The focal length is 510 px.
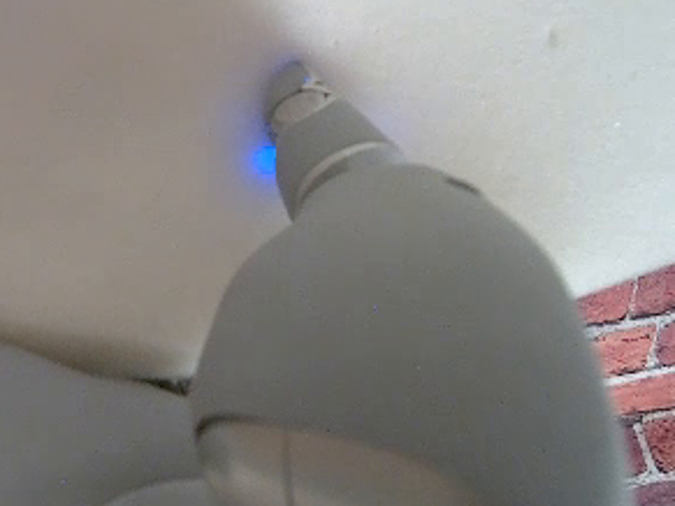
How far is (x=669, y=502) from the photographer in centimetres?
76.9

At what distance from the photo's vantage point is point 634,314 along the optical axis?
0.68m

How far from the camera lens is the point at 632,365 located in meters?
0.71

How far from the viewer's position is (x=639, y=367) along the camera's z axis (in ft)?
2.34

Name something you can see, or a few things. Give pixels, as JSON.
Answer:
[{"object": "foam", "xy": [135, 31]}]

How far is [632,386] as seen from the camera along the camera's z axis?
0.72m

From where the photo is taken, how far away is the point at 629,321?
26.90 inches
